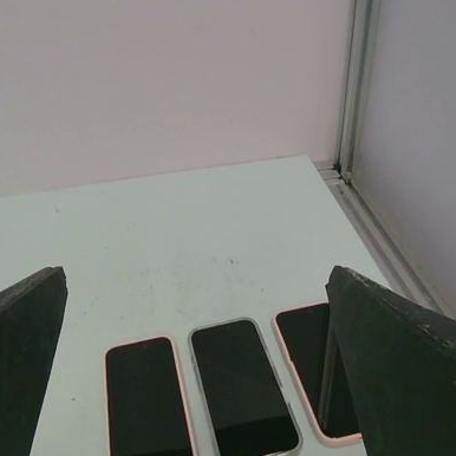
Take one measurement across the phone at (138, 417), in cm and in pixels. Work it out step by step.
Actual size ≈ 7.4 cm
Edge pixels: (107, 423), (187, 409)
Apparent size = sqrt((187 - 107)^2 + (423 - 409)^2) = 81 px
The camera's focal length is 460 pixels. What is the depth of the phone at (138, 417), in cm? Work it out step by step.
Depth = focal length * actual size / apparent size = 460 * 7.4 / 81 = 42.0 cm
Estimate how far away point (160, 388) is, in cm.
44.2
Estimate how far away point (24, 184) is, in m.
0.735
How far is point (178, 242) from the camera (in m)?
0.618
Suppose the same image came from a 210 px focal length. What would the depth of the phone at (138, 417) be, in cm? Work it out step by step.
Depth = focal length * actual size / apparent size = 210 * 7.4 / 81 = 19.2 cm
